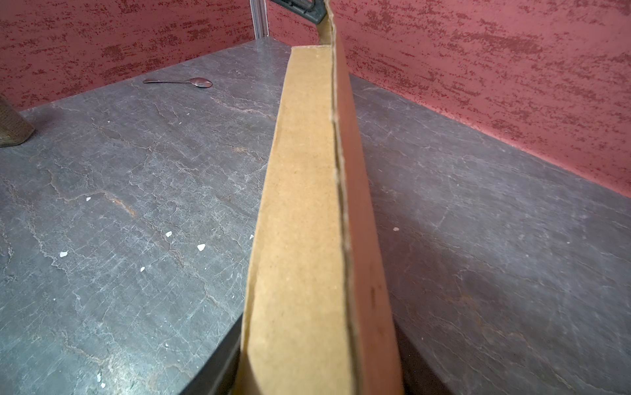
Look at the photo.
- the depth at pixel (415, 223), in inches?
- Approx. 11.3 inches
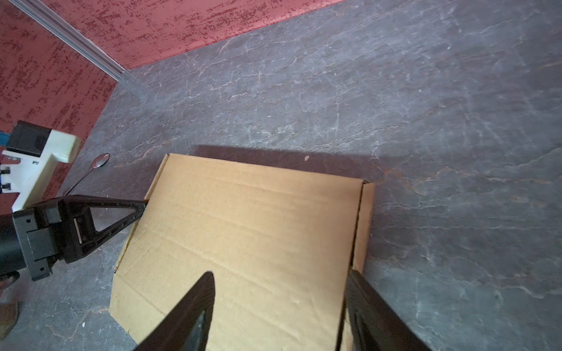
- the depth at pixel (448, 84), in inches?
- Approx. 8.7 inches
